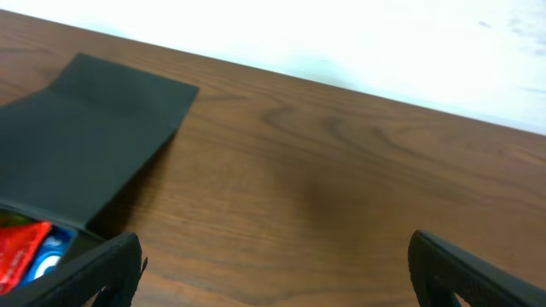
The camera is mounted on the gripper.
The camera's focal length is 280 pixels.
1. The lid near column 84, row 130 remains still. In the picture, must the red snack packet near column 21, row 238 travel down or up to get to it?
up
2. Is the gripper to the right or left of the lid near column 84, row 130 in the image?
right
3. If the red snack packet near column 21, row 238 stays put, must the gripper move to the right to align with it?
no
